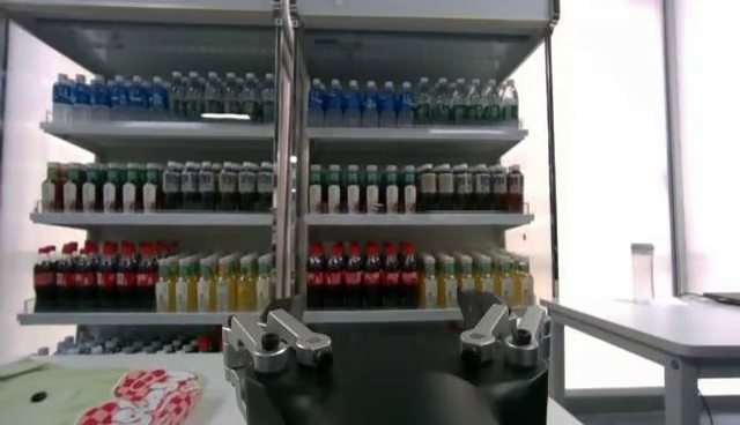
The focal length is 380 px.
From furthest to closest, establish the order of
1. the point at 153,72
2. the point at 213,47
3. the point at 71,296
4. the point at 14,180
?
the point at 14,180 → the point at 153,72 → the point at 213,47 → the point at 71,296

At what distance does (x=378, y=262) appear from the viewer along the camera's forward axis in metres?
1.45

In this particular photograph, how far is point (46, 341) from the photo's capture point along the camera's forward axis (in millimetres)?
1926

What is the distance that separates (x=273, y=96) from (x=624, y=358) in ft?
7.21

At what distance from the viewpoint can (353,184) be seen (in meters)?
1.48

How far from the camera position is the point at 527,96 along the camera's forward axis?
6.497ft

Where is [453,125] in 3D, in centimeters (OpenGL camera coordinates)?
(32.1, 37.2, -155.2)

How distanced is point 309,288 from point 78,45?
1.35m

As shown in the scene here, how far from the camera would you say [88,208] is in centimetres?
141.7

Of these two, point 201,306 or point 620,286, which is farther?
point 620,286

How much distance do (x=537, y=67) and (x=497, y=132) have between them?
0.75 meters

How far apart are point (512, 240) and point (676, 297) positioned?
699 mm

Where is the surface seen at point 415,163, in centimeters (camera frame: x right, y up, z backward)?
(19.4, 25.3, -180.9)

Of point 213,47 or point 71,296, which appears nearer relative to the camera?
point 71,296

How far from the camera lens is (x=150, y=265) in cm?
139.7

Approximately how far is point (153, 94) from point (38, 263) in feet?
2.44

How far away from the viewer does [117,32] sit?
1.46 metres

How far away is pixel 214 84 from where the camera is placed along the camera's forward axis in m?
1.50

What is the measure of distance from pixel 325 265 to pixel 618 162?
1703 mm

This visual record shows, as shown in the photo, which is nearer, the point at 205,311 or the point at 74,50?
the point at 205,311

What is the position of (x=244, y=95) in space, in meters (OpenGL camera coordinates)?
(-0.504, 0.473, -1.481)

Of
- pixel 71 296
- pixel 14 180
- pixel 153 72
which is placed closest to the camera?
pixel 71 296

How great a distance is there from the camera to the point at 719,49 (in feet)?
6.36
